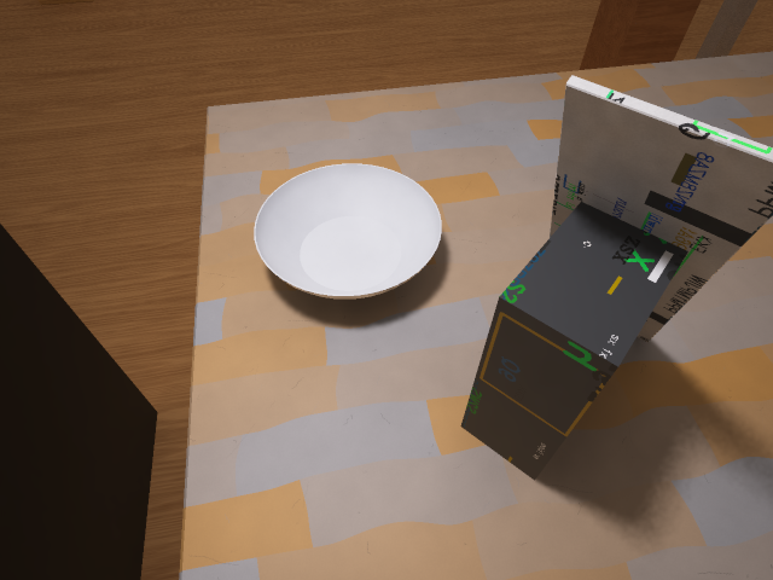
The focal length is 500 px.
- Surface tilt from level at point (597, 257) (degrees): 0
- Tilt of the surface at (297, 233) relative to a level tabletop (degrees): 39
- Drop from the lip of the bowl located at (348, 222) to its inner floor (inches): 1.2
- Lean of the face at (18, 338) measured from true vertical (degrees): 0
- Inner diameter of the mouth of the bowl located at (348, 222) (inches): 5.3
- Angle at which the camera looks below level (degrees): 52
